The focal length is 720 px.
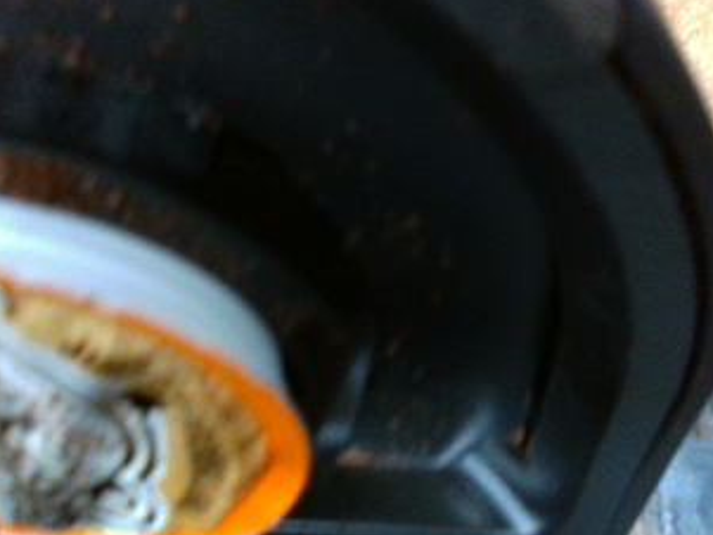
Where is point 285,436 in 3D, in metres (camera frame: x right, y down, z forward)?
(-0.006, 0.014, 0.060)

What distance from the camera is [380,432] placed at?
3.51 inches

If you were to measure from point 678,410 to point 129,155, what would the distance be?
50 millimetres

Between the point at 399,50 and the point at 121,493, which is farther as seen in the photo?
the point at 121,493

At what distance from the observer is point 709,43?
329 millimetres

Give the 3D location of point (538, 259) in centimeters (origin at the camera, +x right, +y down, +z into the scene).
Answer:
(1.6, -0.1, 6.3)

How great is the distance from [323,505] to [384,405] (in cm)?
1.9

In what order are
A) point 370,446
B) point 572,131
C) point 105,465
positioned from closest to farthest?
point 572,131 → point 105,465 → point 370,446

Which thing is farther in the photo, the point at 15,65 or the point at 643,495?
the point at 643,495

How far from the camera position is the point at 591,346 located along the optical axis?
0.06 m

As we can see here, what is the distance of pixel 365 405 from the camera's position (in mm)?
84

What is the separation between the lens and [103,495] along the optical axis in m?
0.07

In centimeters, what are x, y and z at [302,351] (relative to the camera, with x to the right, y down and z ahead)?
(-0.5, 0.7, 6.3)

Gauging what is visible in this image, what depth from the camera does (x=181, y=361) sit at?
0.175 feet

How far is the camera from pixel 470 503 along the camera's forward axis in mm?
91

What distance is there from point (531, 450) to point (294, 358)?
0.04m

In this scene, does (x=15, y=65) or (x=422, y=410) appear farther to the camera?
(x=422, y=410)

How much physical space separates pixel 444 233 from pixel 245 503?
32mm

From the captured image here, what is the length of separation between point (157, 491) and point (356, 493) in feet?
0.10

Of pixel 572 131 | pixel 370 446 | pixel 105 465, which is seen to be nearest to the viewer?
pixel 572 131

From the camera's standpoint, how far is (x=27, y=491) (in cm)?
7.2

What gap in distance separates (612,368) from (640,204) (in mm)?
21

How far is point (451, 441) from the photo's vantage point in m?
0.09
